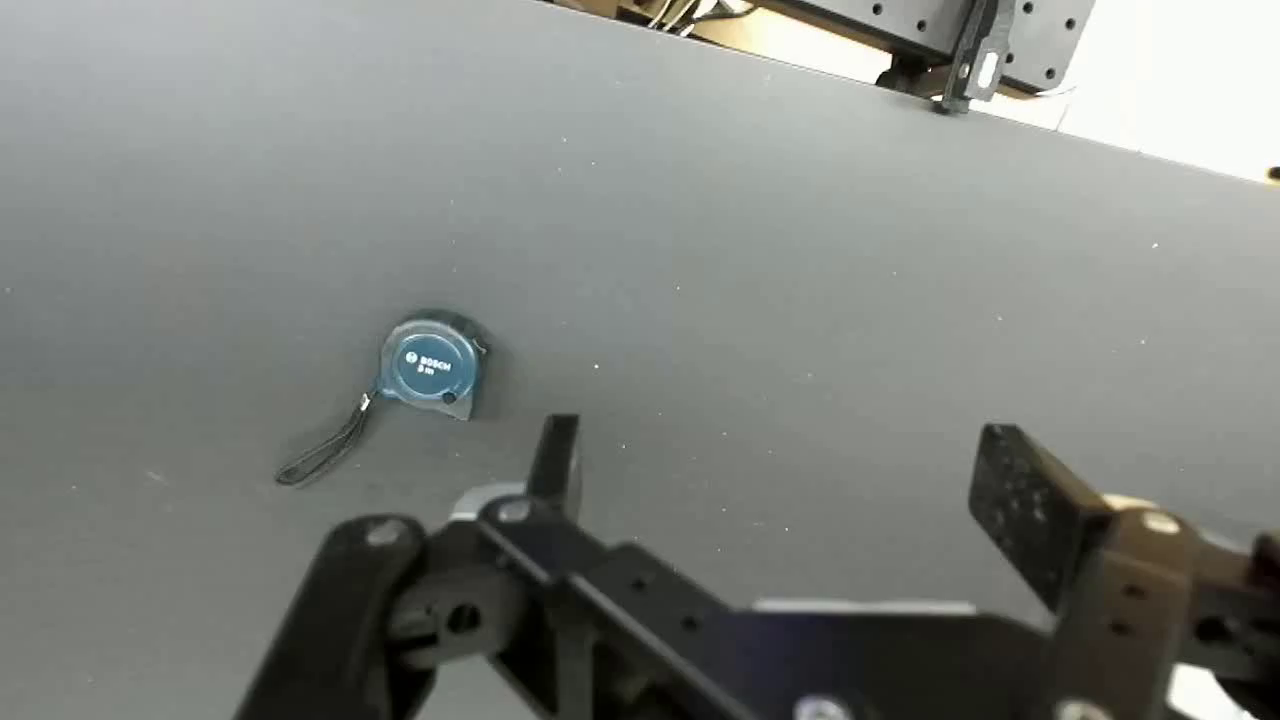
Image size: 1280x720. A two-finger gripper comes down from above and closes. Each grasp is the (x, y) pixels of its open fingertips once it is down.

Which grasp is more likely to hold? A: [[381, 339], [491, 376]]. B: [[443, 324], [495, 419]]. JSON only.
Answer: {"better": "A", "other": "finger_hits_object"}

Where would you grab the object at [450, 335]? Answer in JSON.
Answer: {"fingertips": [[374, 336], [500, 373]]}

